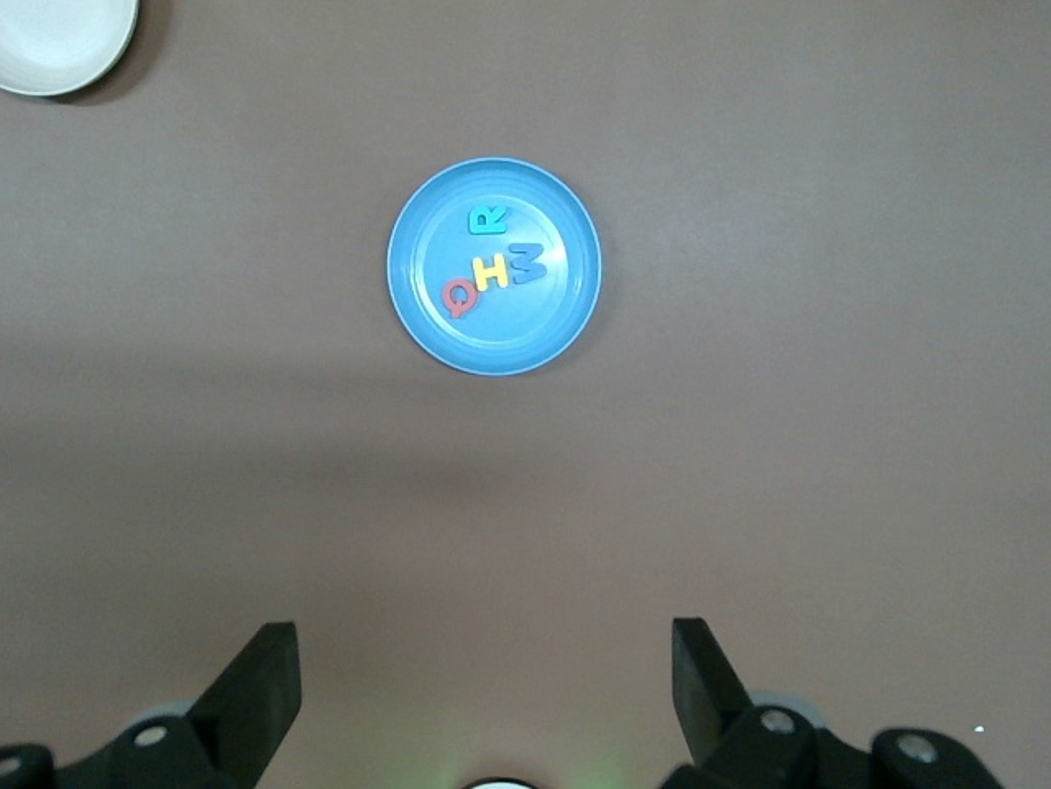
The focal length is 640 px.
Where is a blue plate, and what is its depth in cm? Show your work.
Pixel: (491, 339)
Edges: (494, 158), (494, 375)
Span in the image = 375 − 158 = 217 px
Actual span ≈ 19.9 cm
Distance = focal length × actual span ÷ span in the image = 640 × 19.9 ÷ 217 = 58.7 cm
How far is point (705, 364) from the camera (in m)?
0.62
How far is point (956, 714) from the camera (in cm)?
66.6
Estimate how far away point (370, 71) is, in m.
0.58
